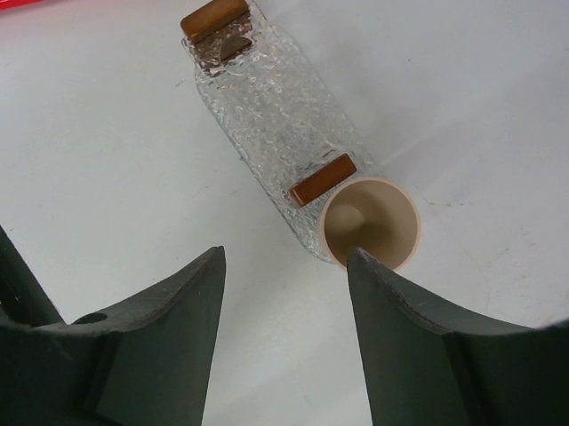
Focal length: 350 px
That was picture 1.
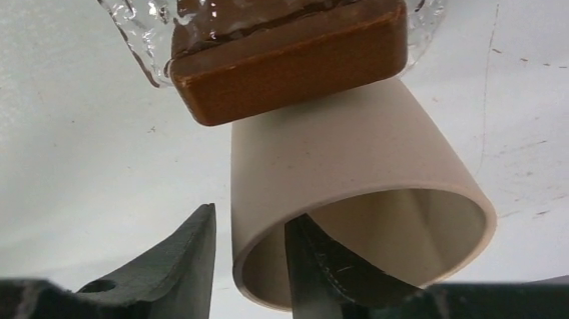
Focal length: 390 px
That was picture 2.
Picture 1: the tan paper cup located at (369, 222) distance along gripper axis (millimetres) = 139
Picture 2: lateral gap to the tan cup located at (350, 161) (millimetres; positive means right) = 26
